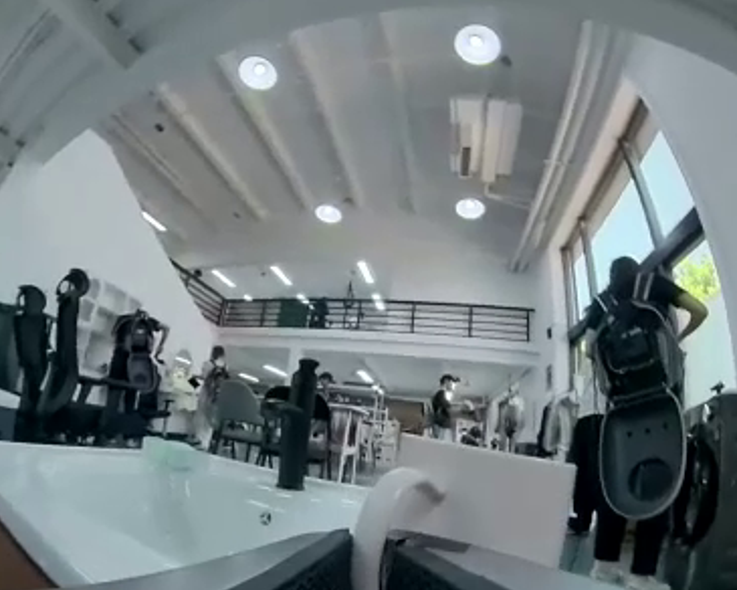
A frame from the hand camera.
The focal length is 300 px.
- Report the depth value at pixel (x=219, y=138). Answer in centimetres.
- 562.5 centimetres
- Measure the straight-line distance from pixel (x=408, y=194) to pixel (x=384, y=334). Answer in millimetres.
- 2935 millimetres
